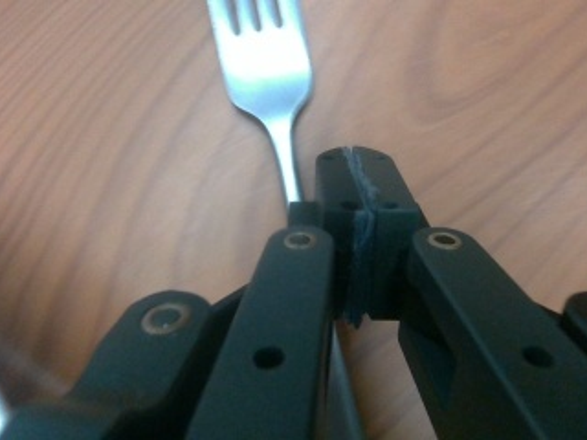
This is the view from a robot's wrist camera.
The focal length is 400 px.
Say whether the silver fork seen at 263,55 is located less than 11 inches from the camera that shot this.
yep
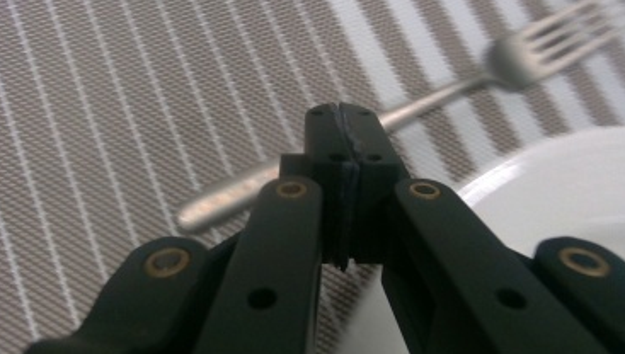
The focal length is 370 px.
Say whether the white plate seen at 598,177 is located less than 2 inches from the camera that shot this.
nope
